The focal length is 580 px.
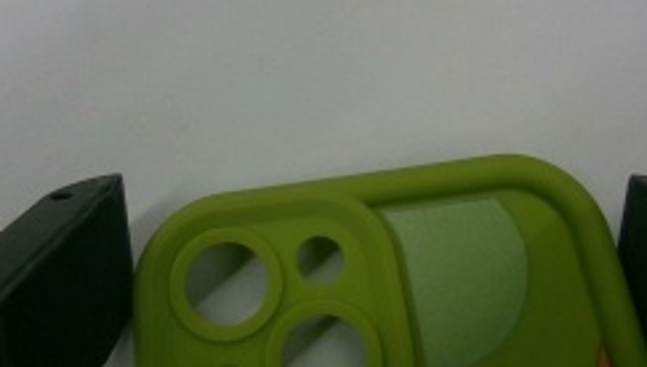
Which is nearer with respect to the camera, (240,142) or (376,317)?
(376,317)

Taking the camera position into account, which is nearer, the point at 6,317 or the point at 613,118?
the point at 6,317

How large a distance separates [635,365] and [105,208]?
0.078 m

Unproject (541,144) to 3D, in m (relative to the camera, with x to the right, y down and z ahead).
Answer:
(0.048, -0.009, 0.126)

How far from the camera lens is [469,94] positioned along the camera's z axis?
0.129 metres

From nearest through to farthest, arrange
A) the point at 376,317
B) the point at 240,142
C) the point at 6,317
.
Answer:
the point at 6,317
the point at 376,317
the point at 240,142

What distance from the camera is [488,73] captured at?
0.428 feet

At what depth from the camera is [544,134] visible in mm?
127

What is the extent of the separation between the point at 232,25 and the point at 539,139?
0.074 metres

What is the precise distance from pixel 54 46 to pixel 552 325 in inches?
4.68

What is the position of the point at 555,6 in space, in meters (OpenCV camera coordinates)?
(0.054, -0.041, 0.132)

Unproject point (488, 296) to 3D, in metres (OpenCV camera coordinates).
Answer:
(0.024, 0.017, 0.086)

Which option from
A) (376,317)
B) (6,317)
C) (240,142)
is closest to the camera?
(6,317)

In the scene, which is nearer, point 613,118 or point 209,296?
point 209,296

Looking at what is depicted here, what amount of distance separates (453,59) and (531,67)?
0.018 metres

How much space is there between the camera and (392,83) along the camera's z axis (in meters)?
0.130

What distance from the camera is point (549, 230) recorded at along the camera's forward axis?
8.7 centimetres

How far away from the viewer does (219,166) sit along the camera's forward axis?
0.407 feet

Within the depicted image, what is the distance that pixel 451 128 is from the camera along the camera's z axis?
0.417ft

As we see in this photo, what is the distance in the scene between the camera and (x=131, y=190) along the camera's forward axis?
0.401 ft

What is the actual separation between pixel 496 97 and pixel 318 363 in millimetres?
73

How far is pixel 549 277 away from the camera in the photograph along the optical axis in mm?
86
